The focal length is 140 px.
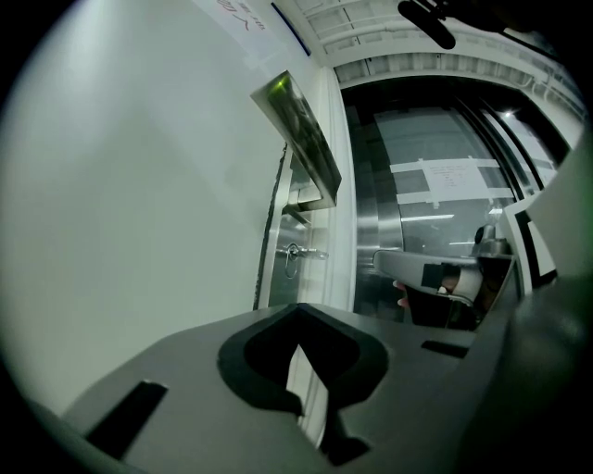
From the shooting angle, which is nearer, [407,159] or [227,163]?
[227,163]

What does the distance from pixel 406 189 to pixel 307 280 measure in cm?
64.0

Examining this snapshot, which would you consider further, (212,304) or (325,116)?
(325,116)

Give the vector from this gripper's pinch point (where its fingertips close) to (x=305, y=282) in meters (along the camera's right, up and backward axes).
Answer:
(0.004, -0.008, -0.069)

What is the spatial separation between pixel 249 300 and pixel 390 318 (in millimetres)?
537

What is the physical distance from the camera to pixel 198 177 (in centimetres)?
8.2

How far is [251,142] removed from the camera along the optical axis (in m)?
0.12

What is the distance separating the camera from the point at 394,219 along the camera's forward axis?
0.51m

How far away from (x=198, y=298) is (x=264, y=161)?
142 mm

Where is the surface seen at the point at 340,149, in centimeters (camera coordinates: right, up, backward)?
(10.4, 20.5, -28.9)

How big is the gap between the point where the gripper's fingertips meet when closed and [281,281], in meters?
0.04

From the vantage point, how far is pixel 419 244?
437 mm

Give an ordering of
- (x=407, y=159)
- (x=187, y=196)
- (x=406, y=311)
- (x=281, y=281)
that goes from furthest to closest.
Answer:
(x=407, y=159) > (x=406, y=311) > (x=281, y=281) > (x=187, y=196)

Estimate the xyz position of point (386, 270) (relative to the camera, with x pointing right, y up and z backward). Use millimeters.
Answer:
(84, -32, -115)

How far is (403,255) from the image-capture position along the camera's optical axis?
104mm

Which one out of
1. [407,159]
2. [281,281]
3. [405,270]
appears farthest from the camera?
[407,159]

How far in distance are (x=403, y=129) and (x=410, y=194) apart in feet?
1.59

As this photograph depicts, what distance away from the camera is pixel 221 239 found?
3.90 inches

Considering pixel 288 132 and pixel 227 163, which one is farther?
pixel 227 163

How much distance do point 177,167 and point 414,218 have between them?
68.8 centimetres

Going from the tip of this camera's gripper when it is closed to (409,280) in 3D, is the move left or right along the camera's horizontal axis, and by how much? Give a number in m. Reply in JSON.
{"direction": "right", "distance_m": 0.087}

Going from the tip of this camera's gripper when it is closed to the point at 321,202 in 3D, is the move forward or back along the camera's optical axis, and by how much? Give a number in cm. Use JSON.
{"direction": "forward", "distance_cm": 3.9}

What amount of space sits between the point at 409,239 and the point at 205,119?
65.0 centimetres

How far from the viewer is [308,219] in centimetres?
18.5

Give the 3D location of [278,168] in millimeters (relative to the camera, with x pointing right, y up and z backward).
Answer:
(-22, 83, -160)

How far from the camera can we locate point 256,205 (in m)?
0.13

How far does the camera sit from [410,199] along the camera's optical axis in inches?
19.50
